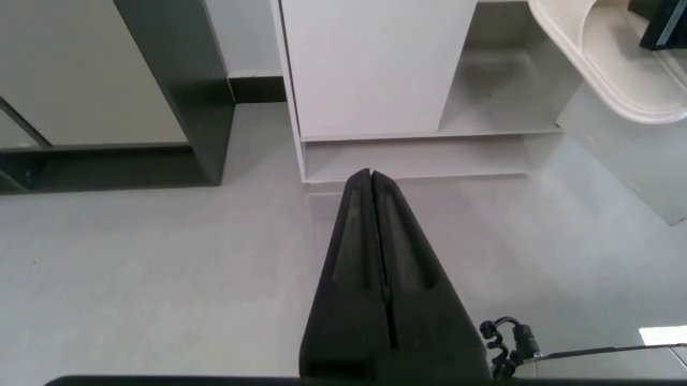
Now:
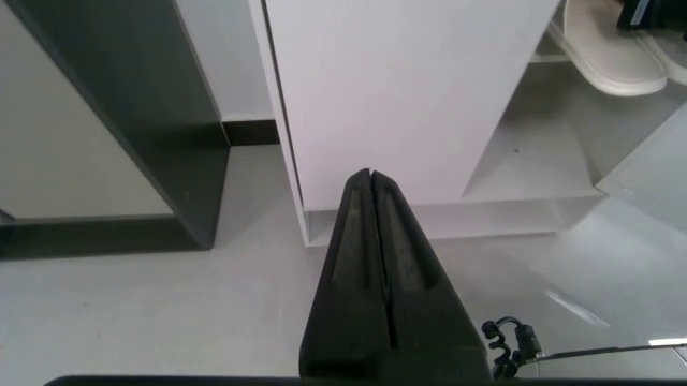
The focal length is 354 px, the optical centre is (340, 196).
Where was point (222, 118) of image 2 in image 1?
[229, 75]
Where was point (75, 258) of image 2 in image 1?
[99, 193]
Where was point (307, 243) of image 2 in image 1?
[304, 179]
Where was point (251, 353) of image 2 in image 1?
[255, 268]
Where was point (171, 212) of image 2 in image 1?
[186, 142]
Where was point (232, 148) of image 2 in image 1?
[237, 105]
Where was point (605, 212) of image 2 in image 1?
[572, 159]
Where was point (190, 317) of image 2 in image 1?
[201, 241]
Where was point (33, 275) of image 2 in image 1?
[62, 206]
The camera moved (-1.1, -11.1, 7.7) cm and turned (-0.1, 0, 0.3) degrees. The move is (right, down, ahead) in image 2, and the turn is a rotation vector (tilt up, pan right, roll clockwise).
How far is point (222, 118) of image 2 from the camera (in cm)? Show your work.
Match in image 1: (229, 75)
Lens distortion: small
Without the rotation = (229, 75) rotated by (0.1, 0, -0.3) degrees = (228, 75)
Disparity in y = 75 - 118 = -43 px
Pixels from centre = 75 - 196 = -121 px
Depth = (focal length * move down - pixels from centre * move ahead) / disparity = (354 * (-11.1) - (-121) * 7.7) / (-43) = (-3929.4 - (-931.7)) / (-43) = -2997.7 / (-43) = 69.7 cm
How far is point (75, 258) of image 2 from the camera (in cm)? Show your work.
Match in image 1: (99, 193)
Lens distortion: small
Without the rotation = (99, 193) rotated by (0.1, 0, -0.3) degrees = (99, 194)
Disparity in y = 194 - 258 = -64 px
Pixels from centre = 194 - 196 = -2 px
Depth = (focal length * move down - pixels from centre * move ahead) / disparity = (354 * (-11.1) - (-2) * 7.7) / (-64) = (-3929.4 - (-15.4)) / (-64) = -3914 / (-64) = 61.2 cm
